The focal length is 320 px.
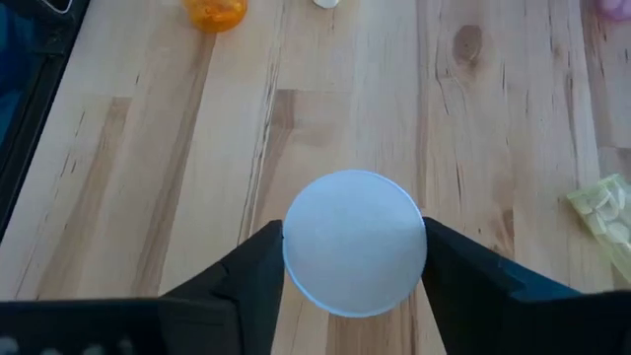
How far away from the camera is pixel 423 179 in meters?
0.171

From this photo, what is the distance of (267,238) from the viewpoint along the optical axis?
0.292 feet

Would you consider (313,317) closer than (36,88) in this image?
Yes

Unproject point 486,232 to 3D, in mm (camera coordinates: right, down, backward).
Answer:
(84, 28, -162)

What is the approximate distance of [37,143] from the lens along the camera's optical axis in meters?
0.191

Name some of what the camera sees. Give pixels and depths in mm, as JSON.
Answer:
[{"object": "white cap", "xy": [355, 242], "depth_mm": 94}]

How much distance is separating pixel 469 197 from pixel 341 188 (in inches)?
3.87

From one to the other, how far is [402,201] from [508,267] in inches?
1.34

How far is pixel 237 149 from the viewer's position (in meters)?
0.182

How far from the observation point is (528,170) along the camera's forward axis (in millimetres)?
169

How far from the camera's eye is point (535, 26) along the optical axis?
19.1cm

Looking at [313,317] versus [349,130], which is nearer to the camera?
[313,317]

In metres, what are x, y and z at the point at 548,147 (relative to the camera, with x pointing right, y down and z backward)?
(0.123, -0.017, -0.171)

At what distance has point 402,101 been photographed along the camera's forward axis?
0.601 ft

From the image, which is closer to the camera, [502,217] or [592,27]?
[502,217]

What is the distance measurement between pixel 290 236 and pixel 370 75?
126 millimetres

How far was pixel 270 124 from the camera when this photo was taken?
0.605 feet

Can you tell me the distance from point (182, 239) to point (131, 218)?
33 millimetres
